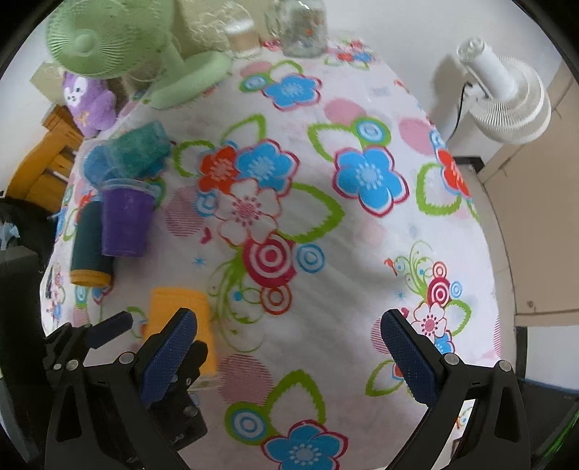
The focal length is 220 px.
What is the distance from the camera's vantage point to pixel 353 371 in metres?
0.170

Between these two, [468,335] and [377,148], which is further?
[377,148]

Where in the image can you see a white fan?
(506, 98)

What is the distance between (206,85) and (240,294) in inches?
13.51

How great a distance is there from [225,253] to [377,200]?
0.157 m

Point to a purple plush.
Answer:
[89, 101]

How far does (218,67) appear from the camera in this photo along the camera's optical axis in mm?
285

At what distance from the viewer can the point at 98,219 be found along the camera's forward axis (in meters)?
0.206

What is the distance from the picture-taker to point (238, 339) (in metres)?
0.191

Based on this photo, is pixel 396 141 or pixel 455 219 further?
pixel 396 141

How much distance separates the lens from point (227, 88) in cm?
27.9

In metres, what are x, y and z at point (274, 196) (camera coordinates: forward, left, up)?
(0.219, 0.013, 0.051)

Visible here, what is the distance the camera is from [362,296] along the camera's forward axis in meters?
0.185

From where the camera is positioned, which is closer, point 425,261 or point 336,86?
point 425,261

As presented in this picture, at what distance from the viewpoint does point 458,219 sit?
18.7 cm

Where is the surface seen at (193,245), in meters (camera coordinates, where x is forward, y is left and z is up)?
(0.219, 0.098, 0.002)

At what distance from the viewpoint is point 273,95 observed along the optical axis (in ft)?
0.849

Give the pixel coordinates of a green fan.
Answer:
(108, 39)

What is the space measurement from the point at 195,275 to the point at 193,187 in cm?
10.4

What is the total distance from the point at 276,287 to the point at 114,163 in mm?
248
